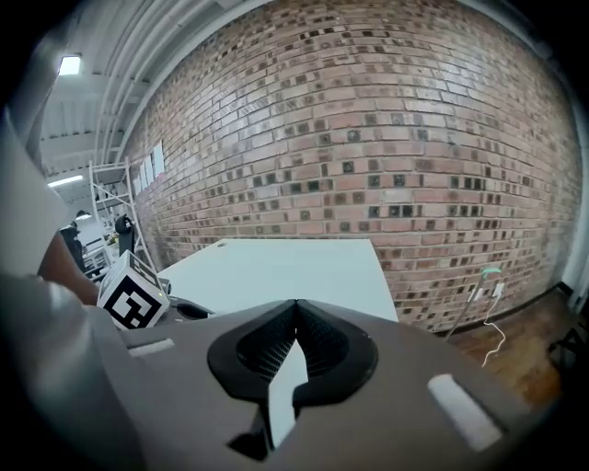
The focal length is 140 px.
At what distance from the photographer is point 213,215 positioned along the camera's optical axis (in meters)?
0.786

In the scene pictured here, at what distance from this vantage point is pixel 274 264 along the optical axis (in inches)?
17.74

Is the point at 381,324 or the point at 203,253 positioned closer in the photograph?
the point at 381,324

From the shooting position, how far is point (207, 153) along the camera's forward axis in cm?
66.5

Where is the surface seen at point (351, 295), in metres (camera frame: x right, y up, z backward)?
(0.118, -0.140, -0.271)

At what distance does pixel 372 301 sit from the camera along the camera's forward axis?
0.794 feet

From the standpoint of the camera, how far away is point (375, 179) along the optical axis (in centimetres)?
46.7

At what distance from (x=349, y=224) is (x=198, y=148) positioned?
970 mm

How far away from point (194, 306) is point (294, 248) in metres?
0.400

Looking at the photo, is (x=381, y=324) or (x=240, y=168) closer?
(x=381, y=324)

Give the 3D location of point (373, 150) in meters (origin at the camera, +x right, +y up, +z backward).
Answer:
(0.288, 0.303, -0.437)

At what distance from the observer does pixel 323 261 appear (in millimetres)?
428

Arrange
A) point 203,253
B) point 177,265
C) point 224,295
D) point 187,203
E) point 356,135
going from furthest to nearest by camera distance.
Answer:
1. point 187,203
2. point 203,253
3. point 177,265
4. point 356,135
5. point 224,295

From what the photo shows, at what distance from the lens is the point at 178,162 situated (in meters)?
0.771

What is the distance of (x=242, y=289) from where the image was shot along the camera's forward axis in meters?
0.342

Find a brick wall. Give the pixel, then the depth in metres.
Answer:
(368,139), 0.428 metres

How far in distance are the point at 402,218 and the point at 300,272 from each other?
455 millimetres

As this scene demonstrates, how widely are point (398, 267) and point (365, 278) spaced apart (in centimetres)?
36.6
